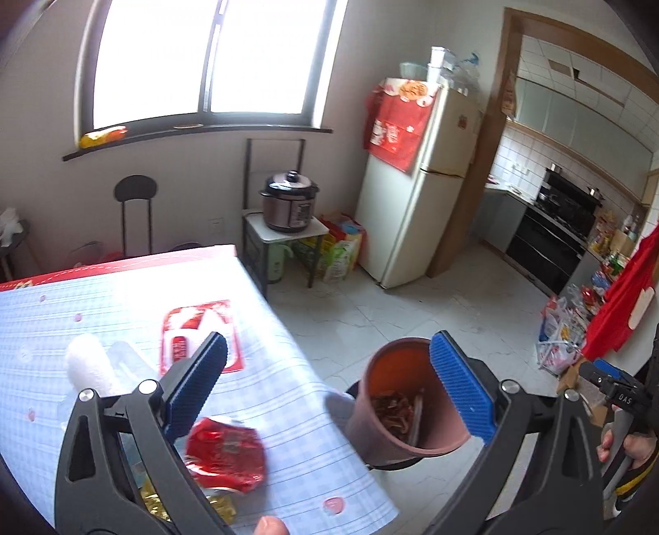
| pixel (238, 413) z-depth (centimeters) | 29.0 |
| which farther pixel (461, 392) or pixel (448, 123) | pixel (448, 123) |
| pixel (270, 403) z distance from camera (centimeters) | 30.3 |
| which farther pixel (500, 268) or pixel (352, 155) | pixel (500, 268) |
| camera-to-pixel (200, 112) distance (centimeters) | 105.9 |
